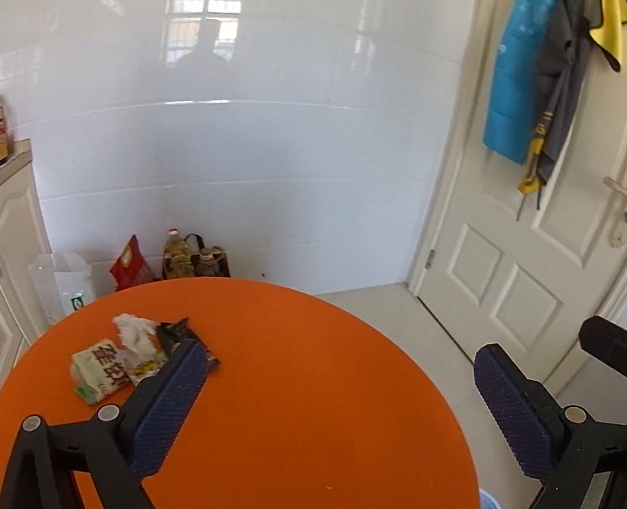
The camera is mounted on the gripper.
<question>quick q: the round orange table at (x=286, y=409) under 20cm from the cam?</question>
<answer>No</answer>
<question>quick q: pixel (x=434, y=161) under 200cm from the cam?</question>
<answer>Yes</answer>
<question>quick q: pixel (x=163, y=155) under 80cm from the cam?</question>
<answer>No</answer>
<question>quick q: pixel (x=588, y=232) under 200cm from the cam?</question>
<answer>Yes</answer>
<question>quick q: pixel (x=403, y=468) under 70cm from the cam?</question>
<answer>Yes</answer>
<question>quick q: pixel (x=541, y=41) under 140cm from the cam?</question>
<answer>Yes</answer>
